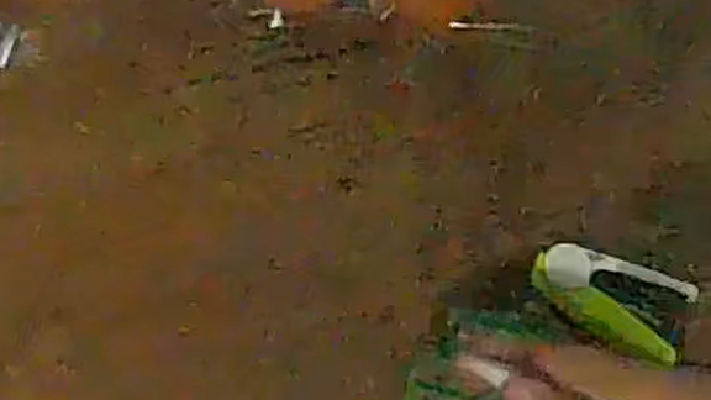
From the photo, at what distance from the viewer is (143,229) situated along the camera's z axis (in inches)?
22.04

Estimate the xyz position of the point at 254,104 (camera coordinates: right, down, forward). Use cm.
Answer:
(-6.1, -5.8, 59.1)

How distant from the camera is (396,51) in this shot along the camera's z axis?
59.8 cm

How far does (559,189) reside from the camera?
565 mm

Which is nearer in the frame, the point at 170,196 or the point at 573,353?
the point at 573,353

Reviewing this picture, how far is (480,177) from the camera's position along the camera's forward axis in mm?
575

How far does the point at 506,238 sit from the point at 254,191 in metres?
0.147

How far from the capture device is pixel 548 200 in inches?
22.19

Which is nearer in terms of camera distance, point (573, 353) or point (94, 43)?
point (573, 353)

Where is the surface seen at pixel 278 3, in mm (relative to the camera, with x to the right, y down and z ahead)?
(-48, -124, 603)

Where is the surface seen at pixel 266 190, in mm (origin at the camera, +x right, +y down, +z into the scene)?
(-52, -6, 568)

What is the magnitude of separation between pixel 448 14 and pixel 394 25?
0.114 ft

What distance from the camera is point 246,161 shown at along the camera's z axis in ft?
1.895

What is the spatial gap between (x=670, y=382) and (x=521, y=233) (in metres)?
0.224

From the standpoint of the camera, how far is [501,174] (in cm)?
57.3

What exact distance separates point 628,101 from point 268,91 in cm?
21.9

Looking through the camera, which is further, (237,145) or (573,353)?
(237,145)

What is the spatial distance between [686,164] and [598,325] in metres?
0.121

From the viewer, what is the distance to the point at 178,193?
1.865 ft

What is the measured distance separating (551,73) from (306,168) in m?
0.160

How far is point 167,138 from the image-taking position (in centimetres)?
58.7
